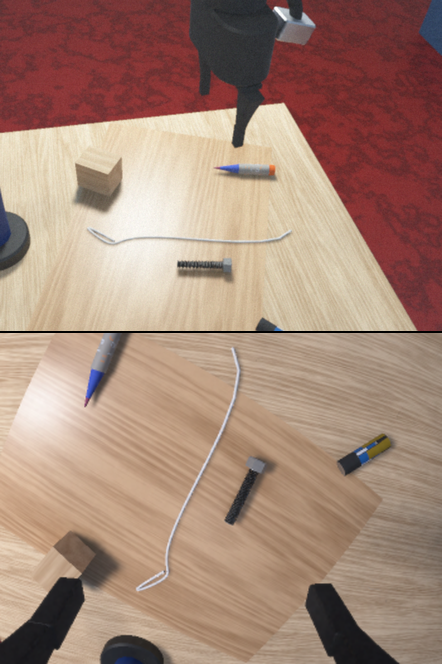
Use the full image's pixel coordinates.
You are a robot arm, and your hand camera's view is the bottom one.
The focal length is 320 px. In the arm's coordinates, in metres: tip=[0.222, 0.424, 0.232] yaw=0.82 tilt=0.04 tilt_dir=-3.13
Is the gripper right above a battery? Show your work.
Battery: pixel (363, 454)
Going straight down, the gripper lands at: (203, 472)
Gap right in the picture ≈ 0.169 m
Gap up in the picture ≈ 0.032 m
Picture right, in the arm's axes = (cos(yaw), sin(yaw)) = (cos(0.82), sin(0.82)) = (0.682, 0.731)
Picture up, in the arm's axes = (-sin(yaw), cos(yaw)) = (-0.731, 0.682)
Move = gap right · picture right + gap up · picture up = 0.169 · (0.682, 0.731) + 0.032 · (-0.731, 0.682) = (0.092, 0.145) m
Target = tip + move = (0.222, 0.424) + (0.092, 0.145) = (0.314, 0.569) m
Distance to move = √(0.092² + 0.145²) = 0.172 m
Lined up (within 0.02 m)? 0.172 ≥ 0.02, so no
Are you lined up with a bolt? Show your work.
Bolt: pixel (246, 488)
Going straight down, the gripper lands at: (203, 472)
Gap right in the picture ≈ 0.044 m
Gap up in the picture ≈ -0.012 m
Picture right, in the arm's axes = (cos(yaw), sin(yaw)) = (cos(0.82), sin(0.82)) = (0.682, 0.731)
Picture up, in the arm's axes = (-sin(yaw), cos(yaw)) = (-0.731, 0.682)
Move = gap right · picture right + gap up · picture up = 0.044 · (0.682, 0.731) + (-0.012) · (-0.731, 0.682) = (0.039, 0.024) m
Target = tip + move = (0.222, 0.424) + (0.039, 0.024) = (0.261, 0.448) m
Distance to move = √(0.039² + 0.024²) = 0.046 m
Lined up (within 0.02 m)? 0.046 ≥ 0.02, so no
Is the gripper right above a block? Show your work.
Block: pixel (63, 561)
Going straight down, the gripper lands at: (203, 472)
Gap right in the picture ≈ -0.145 m
Gap up in the picture ≈ -0.088 m
Picture right, in the arm's axes = (cos(yaw), sin(yaw)) = (cos(0.82), sin(0.82)) = (0.682, 0.731)
Picture up, in the arm's axes = (-sin(yaw), cos(yaw)) = (-0.731, 0.682)
Move = gap right · picture right + gap up · picture up = -0.145 · (0.682, 0.731) + (-0.088) · (-0.731, 0.682) = (-0.035, -0.166) m
Target = tip + move = (0.222, 0.424) + (-0.035, -0.166) = (0.187, 0.258) m
Distance to move = √((-0.035)² + (-0.166)²) = 0.170 m
Lined up (within 0.02 m)? 0.170 ≥ 0.02, so no
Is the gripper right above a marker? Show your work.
Marker: pixel (104, 353)
Going straight down, the gripper lands at: (203, 472)
Gap right in the picture ≈ -0.100 m
Gap up in the picture ≈ 0.124 m
Picture right, in the arm's axes = (cos(yaw), sin(yaw)) = (cos(0.82), sin(0.82)) = (0.682, 0.731)
Picture up, in the arm's axes = (-sin(yaw), cos(yaw)) = (-0.731, 0.682)
Move = gap right · picture right + gap up · picture up = -0.100 · (0.682, 0.731) + 0.124 · (-0.731, 0.682) = (-0.159, 0.011) m
Target = tip + move = (0.222, 0.424) + (-0.159, 0.011) = (0.063, 0.435) m
Distance to move = √((-0.159)² + 0.011²) = 0.159 m
Lined up (within 0.02 m)? 0.159 ≥ 0.02, so no
